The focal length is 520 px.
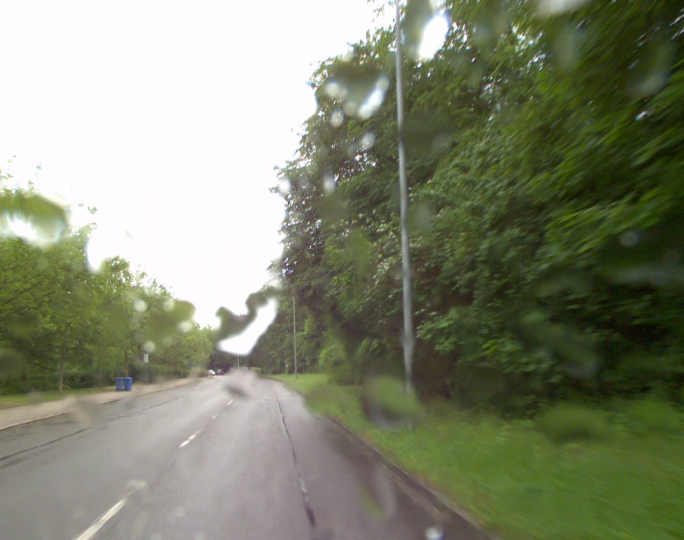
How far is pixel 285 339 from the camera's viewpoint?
75561 mm

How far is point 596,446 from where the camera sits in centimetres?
649

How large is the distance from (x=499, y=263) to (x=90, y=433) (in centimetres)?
967

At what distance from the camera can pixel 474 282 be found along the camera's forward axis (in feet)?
33.3

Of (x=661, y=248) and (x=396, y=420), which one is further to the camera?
(x=396, y=420)

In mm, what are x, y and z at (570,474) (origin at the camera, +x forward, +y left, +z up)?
(5342, -2259, -2052)

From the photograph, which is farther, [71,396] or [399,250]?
[71,396]

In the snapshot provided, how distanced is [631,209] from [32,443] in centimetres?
1118

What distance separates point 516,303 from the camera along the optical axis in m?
10.0

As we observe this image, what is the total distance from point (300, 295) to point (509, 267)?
10.5 meters

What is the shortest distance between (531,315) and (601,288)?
1.63 meters

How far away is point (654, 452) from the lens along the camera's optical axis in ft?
18.6

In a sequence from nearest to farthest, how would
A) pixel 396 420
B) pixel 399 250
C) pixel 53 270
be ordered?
pixel 396 420 < pixel 399 250 < pixel 53 270

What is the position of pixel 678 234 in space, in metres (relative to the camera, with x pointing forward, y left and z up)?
(6.49, -3.61, 0.31)

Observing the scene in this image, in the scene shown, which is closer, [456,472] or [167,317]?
[456,472]

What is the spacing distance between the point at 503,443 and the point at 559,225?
2986 mm

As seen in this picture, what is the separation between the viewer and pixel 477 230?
10.2m

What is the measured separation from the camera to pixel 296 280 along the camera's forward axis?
20.1 metres

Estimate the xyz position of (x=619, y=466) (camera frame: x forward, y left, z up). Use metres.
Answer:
(5.09, -2.57, -1.85)

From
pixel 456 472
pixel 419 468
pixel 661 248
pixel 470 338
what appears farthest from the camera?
pixel 470 338

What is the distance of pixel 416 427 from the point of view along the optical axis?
9337mm

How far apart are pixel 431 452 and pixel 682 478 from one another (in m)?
2.97

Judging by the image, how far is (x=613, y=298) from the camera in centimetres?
900
